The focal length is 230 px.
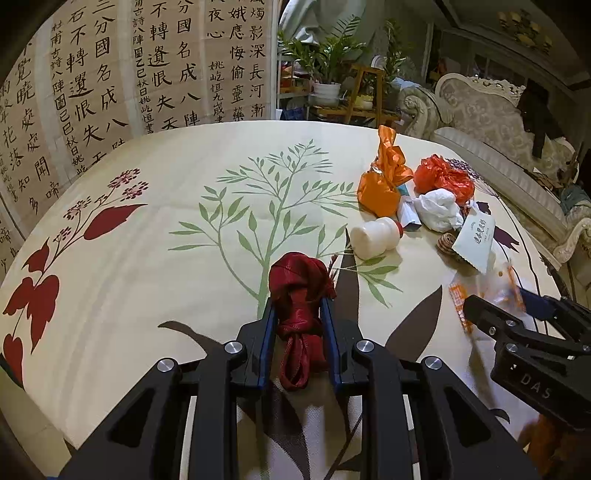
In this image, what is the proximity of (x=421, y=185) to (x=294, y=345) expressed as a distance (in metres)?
0.228

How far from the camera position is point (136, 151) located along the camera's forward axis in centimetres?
32.7

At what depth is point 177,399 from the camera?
0.053 m

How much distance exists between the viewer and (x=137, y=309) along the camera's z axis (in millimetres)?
125

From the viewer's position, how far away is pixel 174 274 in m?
0.147

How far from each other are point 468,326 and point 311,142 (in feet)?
1.034

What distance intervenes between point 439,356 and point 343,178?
20.6 cm

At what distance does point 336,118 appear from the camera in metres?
1.185

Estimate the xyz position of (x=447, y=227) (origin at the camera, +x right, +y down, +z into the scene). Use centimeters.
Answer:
(14.1, -2.0, 18.0)

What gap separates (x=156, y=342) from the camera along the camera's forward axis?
112 millimetres

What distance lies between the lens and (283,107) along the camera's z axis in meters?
1.231

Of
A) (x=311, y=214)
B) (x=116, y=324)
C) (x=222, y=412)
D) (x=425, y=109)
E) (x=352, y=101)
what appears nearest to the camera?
(x=222, y=412)

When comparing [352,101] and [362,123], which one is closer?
[352,101]

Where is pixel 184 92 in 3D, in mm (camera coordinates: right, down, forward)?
(-430, -593, 629)

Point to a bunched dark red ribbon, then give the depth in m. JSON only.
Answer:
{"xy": [299, 295], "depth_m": 0.112}

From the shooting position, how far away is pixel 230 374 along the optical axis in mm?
64

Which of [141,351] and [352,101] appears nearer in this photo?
[141,351]

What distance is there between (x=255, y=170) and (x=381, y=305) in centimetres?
20.2
